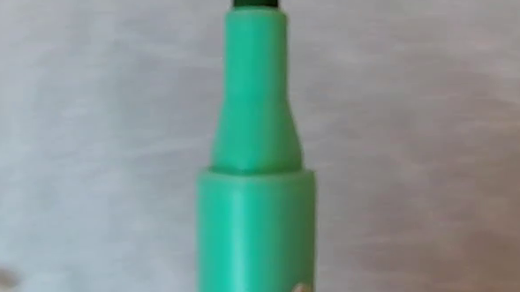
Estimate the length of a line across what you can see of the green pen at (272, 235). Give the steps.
Real size ≈ 1.4 cm
Endpoints: (198, 235), (314, 235)
Apparent size = 314 - 198 = 116 px
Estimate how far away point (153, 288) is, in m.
0.196
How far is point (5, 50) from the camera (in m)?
0.237
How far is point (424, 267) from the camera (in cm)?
18.7
